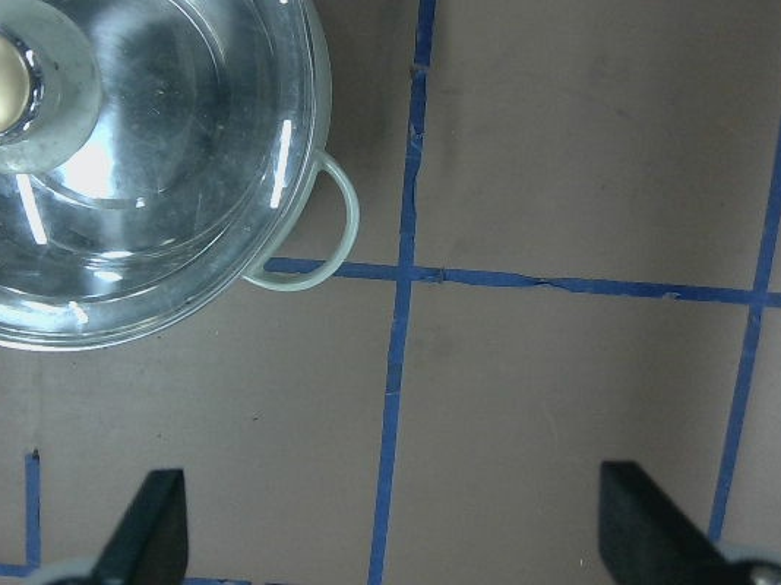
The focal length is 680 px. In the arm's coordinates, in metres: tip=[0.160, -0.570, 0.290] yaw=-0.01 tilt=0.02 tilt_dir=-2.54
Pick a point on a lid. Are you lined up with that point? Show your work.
Lid: pixel (95, 108)
Spot straight below the gripper: (363, 277)
Error right in the picture ≈ -0.109 m
Error up in the picture ≈ 0.099 m
Picture right, in the arm's axes = (cos(yaw), sin(yaw)) = (cos(-0.01), sin(-0.01)) = (1.000, -0.010)
Picture up, in the arm's axes = (-sin(yaw), cos(yaw)) = (0.010, 1.000)
Move = error right × picture right + error up × picture up = -0.109 × (1.000, -0.010) + 0.099 × (0.010, 1.000) = (-0.108, 0.100) m
Target = tip + move = (0.160, -0.570) + (-0.108, 0.100) = (0.052, -0.470) m
Length of the move = √((-0.108)² + 0.100²) = 0.147 m
Lined up (within 0.02 m)? 0.147 ≥ 0.02, so no
